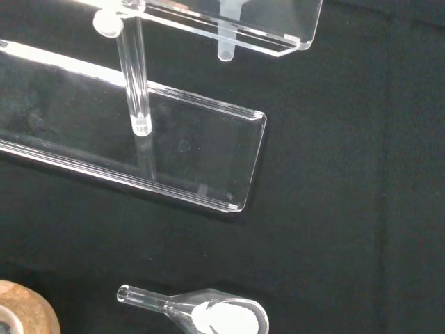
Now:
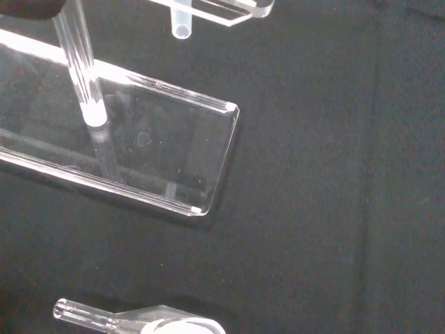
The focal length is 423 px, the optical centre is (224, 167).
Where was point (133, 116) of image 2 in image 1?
[173, 126]
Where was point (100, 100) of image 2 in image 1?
[148, 113]
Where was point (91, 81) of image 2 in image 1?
[142, 97]
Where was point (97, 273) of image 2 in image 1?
[151, 262]
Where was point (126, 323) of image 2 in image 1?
[180, 304]
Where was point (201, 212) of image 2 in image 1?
[238, 208]
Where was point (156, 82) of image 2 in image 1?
[192, 95]
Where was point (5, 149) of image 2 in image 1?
[66, 158]
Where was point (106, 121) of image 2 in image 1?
[151, 131]
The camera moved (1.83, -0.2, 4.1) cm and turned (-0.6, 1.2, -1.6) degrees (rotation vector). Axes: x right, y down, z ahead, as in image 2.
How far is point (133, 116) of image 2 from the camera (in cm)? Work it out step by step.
Match in image 1: (173, 126)
Lens distortion: small
Corrected for the turn = (173, 126) rotated by (0.6, -1.2, 1.6) degrees = (165, 120)
Parallax in x = 165 − 133 = 32 px
Pixels from centre = 165 − 224 = -59 px
Depth = (focal length × move right − pixels from centre × move ahead) / parallax = (423 × 1.83 − (-59) × 4.1) / 32 = (774.09 − (-241.9)) / 32 = 1015.99 / 32 = 31.7 cm
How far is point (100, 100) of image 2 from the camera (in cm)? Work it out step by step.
Match in image 1: (148, 113)
Lens distortion: small
Corrected for the turn = (148, 113) rotated by (0.6, -1.2, 1.6) degrees = (140, 106)
Parallax in x = 140 − 100 = 40 px
Pixels from centre = 140 − 224 = -84 px
Depth = (focal length × move right − pixels from centre × move ahead) / parallax = (423 × 1.83 − (-84) × 4.1) / 40 = (774.09 − (-344.4)) / 40 = 1118.49 / 40 = 28.0 cm
